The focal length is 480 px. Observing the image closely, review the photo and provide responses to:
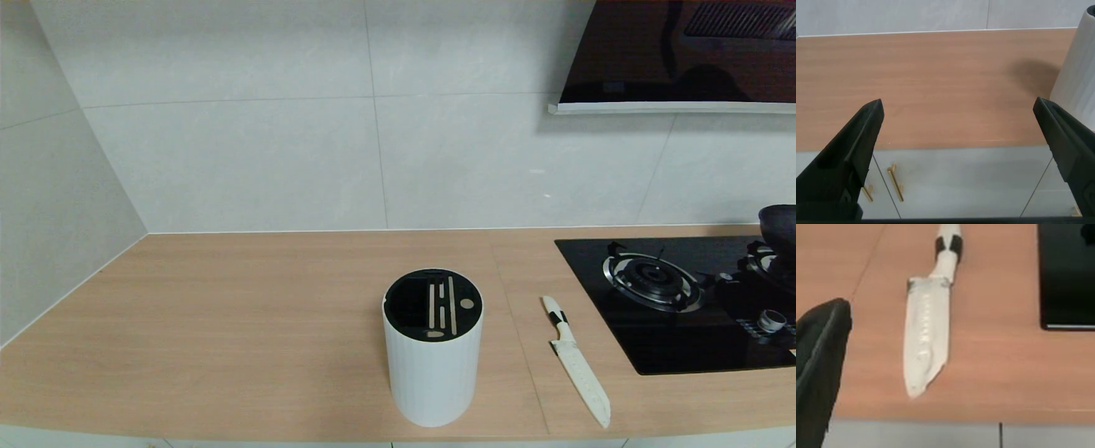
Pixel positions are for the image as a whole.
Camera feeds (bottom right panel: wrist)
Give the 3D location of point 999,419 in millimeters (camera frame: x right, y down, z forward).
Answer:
(47, 69, 401)

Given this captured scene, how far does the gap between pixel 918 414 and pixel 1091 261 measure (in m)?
0.248

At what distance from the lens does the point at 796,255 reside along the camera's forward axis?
0.570m

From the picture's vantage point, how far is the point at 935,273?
50.0cm

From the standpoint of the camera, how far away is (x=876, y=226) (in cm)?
59.6

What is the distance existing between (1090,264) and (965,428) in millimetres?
221

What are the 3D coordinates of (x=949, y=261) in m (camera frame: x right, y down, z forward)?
(0.007, -0.079, 0.509)

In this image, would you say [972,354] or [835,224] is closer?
[972,354]

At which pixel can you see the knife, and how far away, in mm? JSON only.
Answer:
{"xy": [927, 313], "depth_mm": 463}

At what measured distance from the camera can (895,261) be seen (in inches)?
21.32

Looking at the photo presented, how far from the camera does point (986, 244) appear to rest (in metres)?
0.548

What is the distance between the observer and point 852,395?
1.379 feet

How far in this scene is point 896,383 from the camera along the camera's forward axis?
0.424m

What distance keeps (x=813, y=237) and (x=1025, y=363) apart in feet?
1.034

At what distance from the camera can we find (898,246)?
1.841ft

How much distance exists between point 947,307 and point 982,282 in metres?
0.057
